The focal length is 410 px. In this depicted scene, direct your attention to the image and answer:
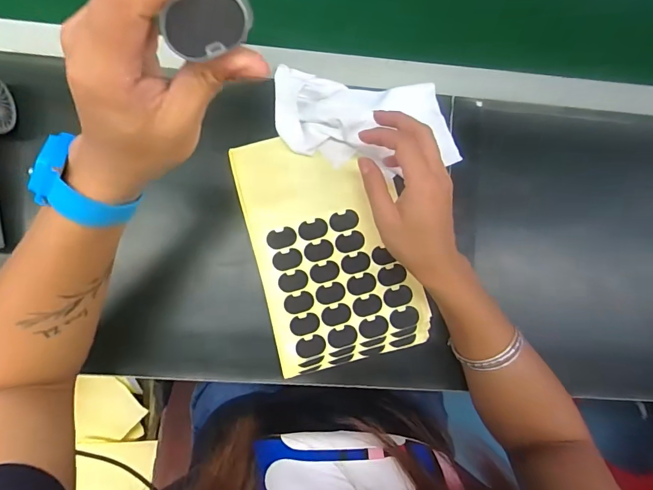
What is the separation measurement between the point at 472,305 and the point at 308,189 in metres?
0.189

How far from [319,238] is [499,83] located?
10.02 inches

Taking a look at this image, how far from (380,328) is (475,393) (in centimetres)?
11.0

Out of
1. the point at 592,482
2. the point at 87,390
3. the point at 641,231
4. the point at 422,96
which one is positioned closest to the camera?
the point at 592,482

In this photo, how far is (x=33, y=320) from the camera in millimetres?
259

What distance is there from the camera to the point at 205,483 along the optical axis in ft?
0.737

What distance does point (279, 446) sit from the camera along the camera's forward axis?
0.983 feet

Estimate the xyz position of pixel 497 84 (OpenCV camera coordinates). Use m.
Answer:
(0.183, -0.171, 0.427)

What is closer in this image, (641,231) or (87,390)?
(87,390)

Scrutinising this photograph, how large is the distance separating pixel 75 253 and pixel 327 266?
21.8 centimetres

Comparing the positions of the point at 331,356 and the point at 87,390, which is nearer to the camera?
the point at 331,356

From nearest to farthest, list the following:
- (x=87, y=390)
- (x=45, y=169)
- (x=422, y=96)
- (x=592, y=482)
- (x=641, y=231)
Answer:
(x=45, y=169)
(x=592, y=482)
(x=422, y=96)
(x=87, y=390)
(x=641, y=231)

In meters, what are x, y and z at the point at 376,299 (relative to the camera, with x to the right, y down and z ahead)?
(0.050, 0.054, 0.402)

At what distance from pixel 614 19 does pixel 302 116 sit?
913 mm

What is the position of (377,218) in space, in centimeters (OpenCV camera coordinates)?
(4.3, -2.2, 33.6)

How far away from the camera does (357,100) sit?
0.398 m

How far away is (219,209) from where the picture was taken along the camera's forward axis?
43.6cm

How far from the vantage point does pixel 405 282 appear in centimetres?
40.5

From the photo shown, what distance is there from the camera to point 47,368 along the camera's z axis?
283mm

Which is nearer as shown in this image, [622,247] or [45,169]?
[45,169]

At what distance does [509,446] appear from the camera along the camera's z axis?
1.216ft

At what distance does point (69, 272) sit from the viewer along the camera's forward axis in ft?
0.833

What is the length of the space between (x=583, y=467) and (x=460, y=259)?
0.192 meters
